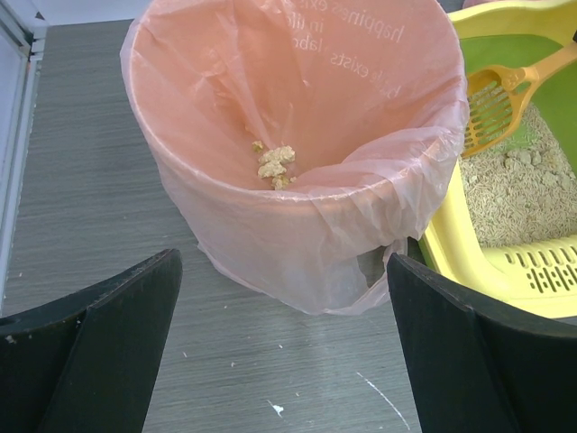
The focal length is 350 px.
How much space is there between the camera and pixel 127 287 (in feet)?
0.326

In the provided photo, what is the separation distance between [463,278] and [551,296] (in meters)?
0.083

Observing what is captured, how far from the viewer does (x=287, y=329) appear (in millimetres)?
414

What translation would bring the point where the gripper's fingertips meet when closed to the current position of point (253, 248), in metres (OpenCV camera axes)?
(-0.022, 0.004, 0.096)

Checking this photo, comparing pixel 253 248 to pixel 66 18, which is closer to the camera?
pixel 253 248

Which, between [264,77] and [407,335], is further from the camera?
[264,77]

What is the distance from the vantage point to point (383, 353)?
40.6cm

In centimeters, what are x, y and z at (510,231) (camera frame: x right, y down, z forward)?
(28.5, 1.7, 44.8)

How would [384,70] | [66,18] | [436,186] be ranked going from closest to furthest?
1. [436,186]
2. [384,70]
3. [66,18]

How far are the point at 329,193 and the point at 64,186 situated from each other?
0.427 metres

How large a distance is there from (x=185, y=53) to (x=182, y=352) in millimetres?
315

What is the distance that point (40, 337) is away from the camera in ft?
0.210

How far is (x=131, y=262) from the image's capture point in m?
0.440

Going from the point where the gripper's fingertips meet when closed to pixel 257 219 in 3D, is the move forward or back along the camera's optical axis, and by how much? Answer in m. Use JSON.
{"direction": "forward", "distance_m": 0.067}

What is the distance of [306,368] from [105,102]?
47.1 cm

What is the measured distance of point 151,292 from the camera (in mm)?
115

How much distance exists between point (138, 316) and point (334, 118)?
1.040 feet

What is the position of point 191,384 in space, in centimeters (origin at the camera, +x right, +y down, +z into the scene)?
(-10.9, 18.7, 39.3)

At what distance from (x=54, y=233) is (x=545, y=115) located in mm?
698

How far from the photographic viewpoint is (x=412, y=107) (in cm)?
29.1

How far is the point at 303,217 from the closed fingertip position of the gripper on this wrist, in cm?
6.4

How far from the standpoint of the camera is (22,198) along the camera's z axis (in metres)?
0.469

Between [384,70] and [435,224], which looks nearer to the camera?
[384,70]

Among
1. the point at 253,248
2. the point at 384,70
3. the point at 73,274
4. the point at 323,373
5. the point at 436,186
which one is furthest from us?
the point at 73,274

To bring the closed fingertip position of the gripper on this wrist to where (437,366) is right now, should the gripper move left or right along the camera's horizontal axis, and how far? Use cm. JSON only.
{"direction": "right", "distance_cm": 4.5}

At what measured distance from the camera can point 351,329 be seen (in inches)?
16.32

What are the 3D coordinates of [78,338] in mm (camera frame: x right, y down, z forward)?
(-45, 26, 76)
